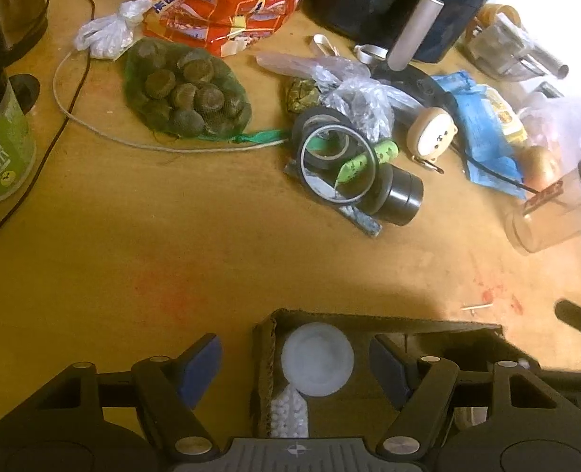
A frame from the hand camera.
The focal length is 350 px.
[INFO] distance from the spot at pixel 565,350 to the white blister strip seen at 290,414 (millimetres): 457
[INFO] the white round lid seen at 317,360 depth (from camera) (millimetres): 224
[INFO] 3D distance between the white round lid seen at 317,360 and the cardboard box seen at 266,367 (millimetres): 35
